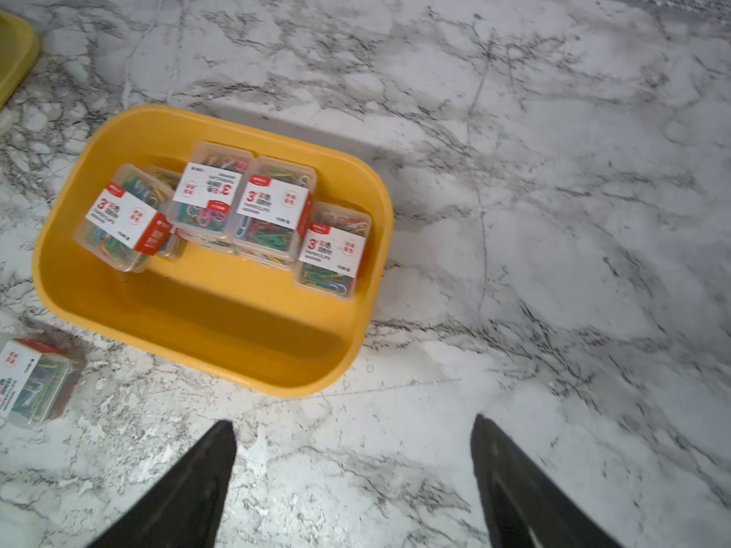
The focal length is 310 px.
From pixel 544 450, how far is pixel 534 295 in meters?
0.11

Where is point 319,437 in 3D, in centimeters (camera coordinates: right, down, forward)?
(-3.8, 12.1, 24.8)

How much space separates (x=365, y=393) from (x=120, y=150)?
0.28 meters

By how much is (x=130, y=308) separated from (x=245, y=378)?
5.75 inches

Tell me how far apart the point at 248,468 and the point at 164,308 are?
0.473 feet

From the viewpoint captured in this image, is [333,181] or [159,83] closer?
[333,181]

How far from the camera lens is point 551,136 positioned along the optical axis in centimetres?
30.5

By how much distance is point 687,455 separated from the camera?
248 mm

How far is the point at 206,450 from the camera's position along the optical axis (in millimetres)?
79

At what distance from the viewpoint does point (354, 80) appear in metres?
0.32

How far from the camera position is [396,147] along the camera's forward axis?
30.2 cm

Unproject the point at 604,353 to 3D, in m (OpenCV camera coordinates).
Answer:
(0.197, 0.061, 0.263)

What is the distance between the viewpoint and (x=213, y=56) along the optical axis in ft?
1.07

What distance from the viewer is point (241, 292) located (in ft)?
0.88

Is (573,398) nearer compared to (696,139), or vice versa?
(573,398)

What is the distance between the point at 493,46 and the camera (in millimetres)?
328

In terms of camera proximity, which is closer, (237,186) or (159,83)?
(237,186)

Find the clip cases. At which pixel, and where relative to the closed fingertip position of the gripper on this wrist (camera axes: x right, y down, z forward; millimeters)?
(275,208), offset (-66, -95, 133)
